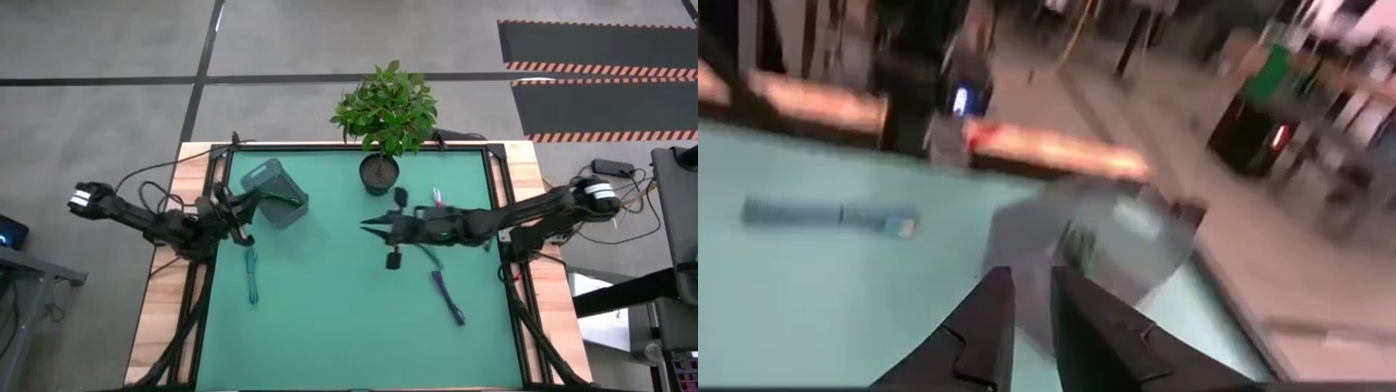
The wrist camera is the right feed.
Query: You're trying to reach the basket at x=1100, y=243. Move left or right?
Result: right
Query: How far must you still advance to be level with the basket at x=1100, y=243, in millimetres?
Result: 367 mm
